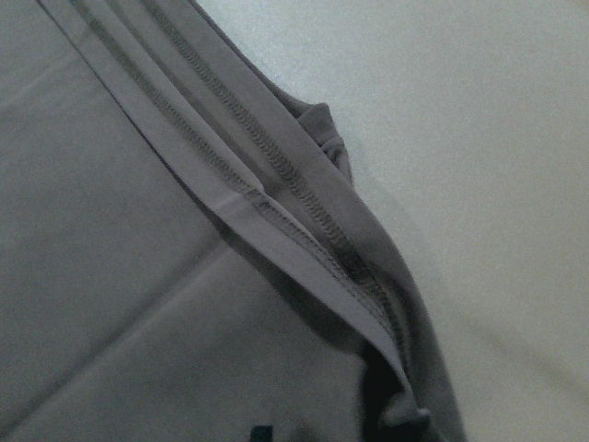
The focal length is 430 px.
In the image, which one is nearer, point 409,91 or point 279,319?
point 279,319

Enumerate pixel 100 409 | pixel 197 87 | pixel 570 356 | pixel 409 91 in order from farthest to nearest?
pixel 197 87, pixel 409 91, pixel 100 409, pixel 570 356

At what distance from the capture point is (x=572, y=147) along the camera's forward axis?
176mm

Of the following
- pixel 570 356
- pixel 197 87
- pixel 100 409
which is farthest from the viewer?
pixel 197 87

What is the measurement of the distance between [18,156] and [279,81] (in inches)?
5.75

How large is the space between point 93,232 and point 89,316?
4.0cm

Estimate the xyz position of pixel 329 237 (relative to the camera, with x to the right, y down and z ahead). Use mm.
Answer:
(14, 7, 180)

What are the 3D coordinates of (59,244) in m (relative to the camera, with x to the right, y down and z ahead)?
(-0.114, 0.012, 0.205)

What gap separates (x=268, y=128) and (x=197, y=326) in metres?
0.095

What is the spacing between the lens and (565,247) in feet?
0.536

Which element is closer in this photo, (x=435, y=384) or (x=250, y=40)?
(x=435, y=384)

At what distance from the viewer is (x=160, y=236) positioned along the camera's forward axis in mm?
196

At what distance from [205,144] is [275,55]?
0.200 ft

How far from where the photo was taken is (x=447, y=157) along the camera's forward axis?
18.5cm

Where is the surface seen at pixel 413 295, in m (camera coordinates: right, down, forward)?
(0.046, 0.029, 0.165)

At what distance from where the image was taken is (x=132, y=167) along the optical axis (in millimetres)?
212

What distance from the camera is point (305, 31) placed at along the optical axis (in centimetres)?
22.3

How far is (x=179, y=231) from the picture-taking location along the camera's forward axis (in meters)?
0.195

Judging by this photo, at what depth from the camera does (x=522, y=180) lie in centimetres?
17.5

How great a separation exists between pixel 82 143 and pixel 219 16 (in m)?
0.103

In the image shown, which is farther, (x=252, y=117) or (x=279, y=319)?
(x=252, y=117)

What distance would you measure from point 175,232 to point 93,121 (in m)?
0.085

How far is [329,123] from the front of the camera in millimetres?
197
